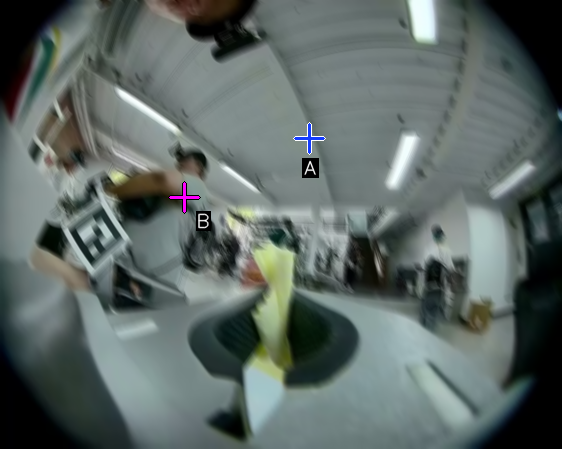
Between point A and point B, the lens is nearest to point B.
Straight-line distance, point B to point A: 1.80 meters.
